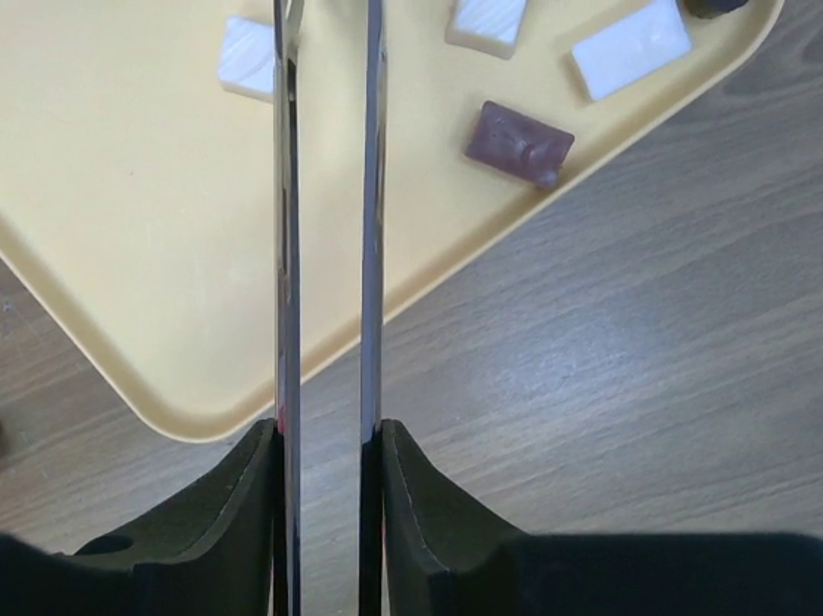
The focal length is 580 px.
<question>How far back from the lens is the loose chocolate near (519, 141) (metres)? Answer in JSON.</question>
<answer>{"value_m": 0.210}</answer>
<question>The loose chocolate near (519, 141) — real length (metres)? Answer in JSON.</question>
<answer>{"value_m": 0.035}</answer>
